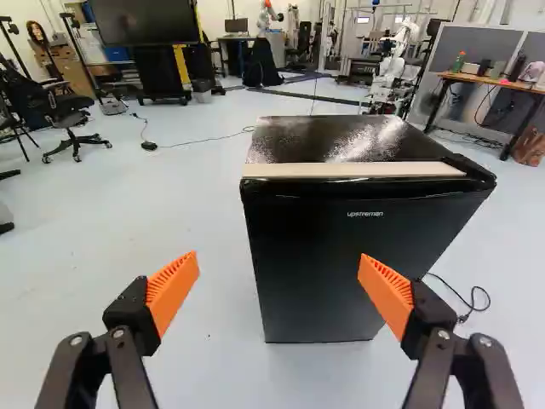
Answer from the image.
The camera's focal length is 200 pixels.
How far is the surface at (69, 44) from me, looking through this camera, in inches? 147.6 in
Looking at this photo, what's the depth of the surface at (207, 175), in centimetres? 194.5 cm
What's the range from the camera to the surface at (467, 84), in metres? 2.485 m
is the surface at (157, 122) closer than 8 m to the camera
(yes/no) yes
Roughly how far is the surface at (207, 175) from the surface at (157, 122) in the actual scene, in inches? 82.0 in
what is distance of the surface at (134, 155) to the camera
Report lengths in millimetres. 2288 mm
